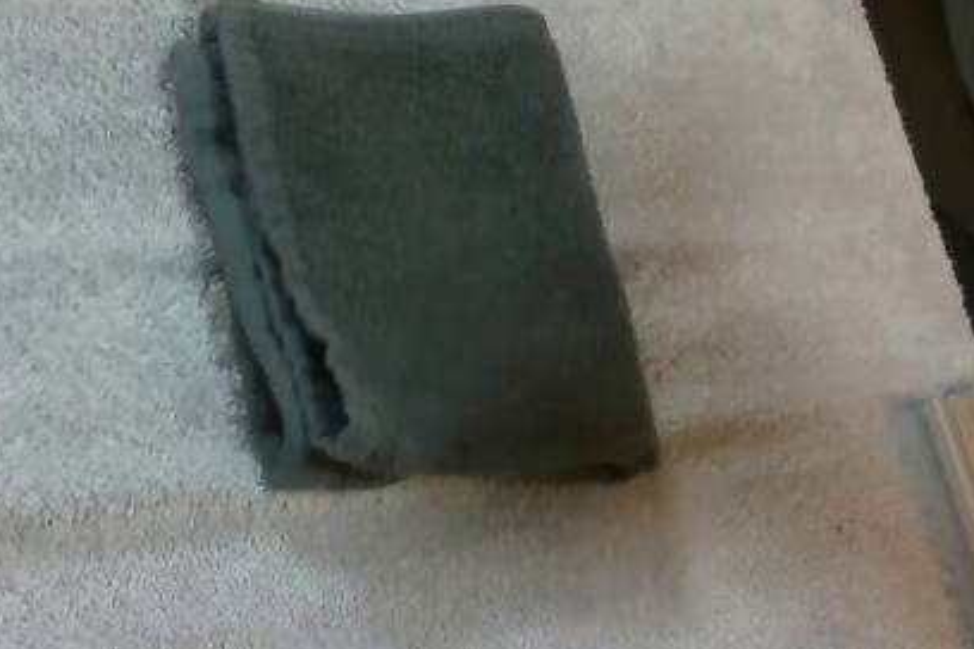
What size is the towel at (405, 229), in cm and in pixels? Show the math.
Physical size ~ 13.2 cm
Edges: (354, 15), (463, 473)
Apparent size = sqrt((463 - 354)**2 + (473 - 15)**2) = 471 px
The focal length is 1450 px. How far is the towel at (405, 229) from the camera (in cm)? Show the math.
Depth = focal length * physical size / apparent size = 1450 * 13.2 / 471 = 40.6 cm
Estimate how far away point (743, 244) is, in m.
0.530
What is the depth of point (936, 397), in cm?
60.4
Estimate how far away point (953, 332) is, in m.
0.632
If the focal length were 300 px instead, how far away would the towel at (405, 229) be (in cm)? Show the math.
Depth = focal length * physical size / apparent size = 300 * 13.2 / 471 = 8.4 cm
